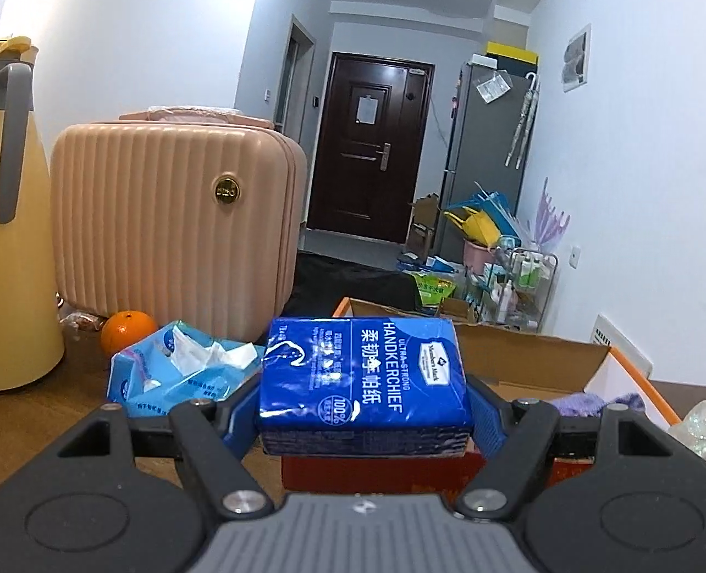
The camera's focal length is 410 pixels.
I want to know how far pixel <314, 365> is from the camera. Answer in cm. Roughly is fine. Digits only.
13
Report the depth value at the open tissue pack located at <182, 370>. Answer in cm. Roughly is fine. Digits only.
31
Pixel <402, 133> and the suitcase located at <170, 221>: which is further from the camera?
pixel <402, 133>
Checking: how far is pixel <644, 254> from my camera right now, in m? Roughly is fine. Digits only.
1.06
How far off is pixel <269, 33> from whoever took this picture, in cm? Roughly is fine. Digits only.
255
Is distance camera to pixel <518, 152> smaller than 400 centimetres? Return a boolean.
true
